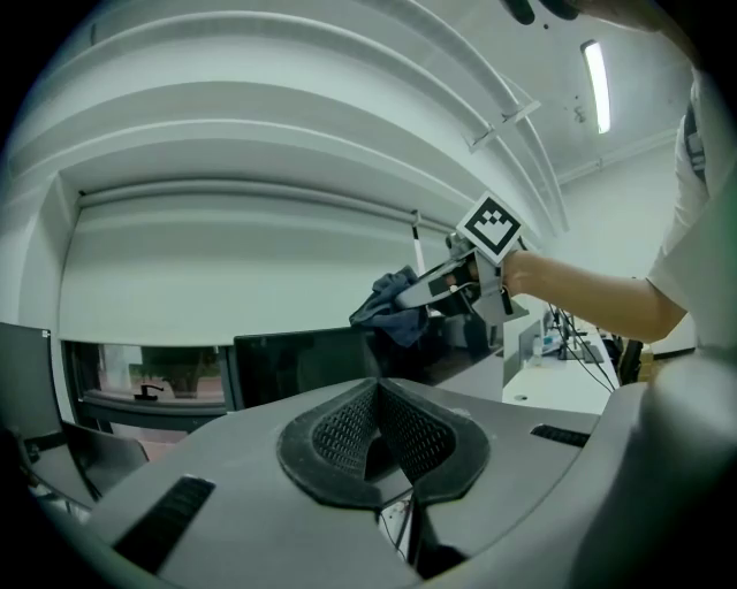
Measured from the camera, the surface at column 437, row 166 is 80.7 cm away.
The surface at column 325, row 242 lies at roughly 68.3 cm from the camera.
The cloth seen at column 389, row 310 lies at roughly 24.0 cm from the camera.
